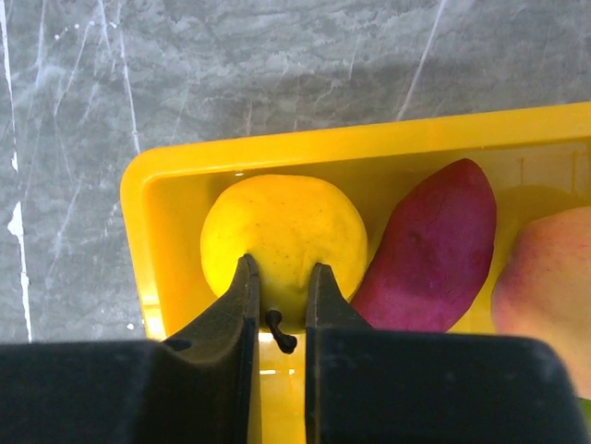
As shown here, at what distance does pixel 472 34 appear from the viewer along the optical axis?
18.7 centimetres

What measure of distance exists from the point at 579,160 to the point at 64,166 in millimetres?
275

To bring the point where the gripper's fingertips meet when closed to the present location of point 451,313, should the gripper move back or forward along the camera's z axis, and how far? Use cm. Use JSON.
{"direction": "forward", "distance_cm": 1.9}

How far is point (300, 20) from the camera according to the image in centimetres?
19.8

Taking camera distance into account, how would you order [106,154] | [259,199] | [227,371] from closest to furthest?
[227,371] → [259,199] → [106,154]

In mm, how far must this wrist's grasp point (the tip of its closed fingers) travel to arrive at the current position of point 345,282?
20

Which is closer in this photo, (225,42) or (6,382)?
(6,382)

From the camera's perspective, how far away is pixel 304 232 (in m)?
0.14

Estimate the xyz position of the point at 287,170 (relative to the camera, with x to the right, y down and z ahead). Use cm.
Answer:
(-0.3, -2.1, 16.2)

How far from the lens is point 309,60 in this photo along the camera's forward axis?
0.20 m

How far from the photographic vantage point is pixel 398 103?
198mm

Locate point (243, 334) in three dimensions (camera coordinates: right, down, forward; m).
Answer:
(-0.011, 0.024, 0.085)

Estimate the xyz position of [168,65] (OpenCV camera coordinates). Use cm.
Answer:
(-6.7, -8.2, 21.2)

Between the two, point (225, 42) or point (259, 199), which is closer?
point (259, 199)

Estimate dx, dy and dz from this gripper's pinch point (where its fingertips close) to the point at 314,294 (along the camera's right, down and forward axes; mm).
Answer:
(5, 1, -42)

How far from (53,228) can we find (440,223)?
0.22 meters

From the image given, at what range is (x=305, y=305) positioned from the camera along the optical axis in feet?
0.43

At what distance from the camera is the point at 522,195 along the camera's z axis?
196 millimetres

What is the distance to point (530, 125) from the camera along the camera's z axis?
0.445ft

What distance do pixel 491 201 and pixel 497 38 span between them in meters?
0.08

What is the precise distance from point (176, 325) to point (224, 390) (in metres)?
0.12

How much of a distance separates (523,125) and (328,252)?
8.1 cm

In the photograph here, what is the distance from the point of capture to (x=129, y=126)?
22.2cm

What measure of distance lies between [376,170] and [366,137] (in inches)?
2.37

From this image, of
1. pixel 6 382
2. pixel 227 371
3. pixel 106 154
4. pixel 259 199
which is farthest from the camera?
pixel 106 154

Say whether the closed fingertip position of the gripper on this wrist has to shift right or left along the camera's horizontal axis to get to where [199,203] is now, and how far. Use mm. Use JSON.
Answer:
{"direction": "left", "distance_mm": 45}

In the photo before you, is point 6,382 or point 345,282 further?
point 345,282
